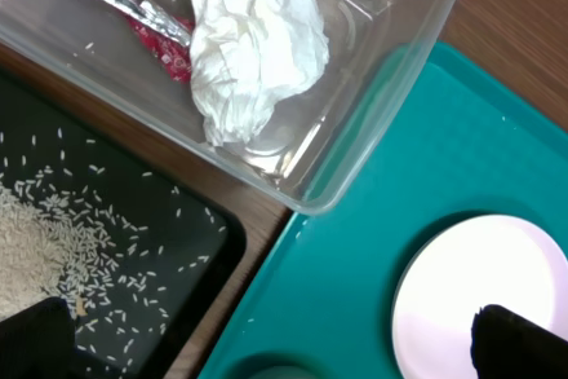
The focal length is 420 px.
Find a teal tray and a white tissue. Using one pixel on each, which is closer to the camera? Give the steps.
Teal tray: pixel (473, 158), depth ≈ 38.5 cm
White tissue: pixel (261, 42), depth ≈ 29.4 cm
Compare the depths: 29.4 < 38.5
Closer: white tissue
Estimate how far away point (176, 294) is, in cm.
34.0
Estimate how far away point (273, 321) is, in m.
0.358
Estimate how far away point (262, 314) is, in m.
0.356
